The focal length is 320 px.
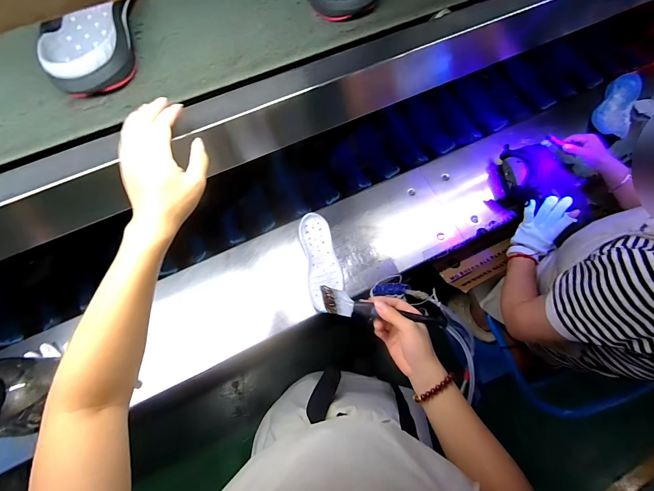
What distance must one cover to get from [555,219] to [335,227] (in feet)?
1.713

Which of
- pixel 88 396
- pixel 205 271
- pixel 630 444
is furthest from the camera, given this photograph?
pixel 630 444

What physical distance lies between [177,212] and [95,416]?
0.651ft

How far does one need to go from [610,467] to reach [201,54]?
5.845ft

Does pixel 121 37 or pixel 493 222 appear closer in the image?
pixel 121 37

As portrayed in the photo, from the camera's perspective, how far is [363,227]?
0.810 meters

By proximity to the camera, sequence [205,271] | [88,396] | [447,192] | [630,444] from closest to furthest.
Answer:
[88,396], [205,271], [447,192], [630,444]

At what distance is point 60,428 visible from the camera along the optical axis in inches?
10.28

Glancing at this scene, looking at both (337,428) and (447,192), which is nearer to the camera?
(337,428)

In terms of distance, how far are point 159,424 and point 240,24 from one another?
1.578m

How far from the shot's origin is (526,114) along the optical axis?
3.216ft

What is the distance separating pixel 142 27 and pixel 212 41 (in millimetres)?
95

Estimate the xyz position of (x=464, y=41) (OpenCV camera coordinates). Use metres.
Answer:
(0.368, -0.545, 0.843)

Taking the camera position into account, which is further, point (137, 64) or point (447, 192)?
point (447, 192)

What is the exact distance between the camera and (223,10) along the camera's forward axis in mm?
464

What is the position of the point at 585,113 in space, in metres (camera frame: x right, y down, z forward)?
(0.776, -0.398, 0.948)

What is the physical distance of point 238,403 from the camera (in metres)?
1.218

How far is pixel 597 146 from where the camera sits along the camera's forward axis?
2.597 ft

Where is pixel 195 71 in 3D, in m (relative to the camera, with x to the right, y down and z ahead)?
(-0.180, -0.238, 0.432)

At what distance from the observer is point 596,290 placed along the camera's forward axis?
523 mm

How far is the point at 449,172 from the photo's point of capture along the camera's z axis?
34.09 inches

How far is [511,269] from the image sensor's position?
0.773m

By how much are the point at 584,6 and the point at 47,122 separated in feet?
3.680
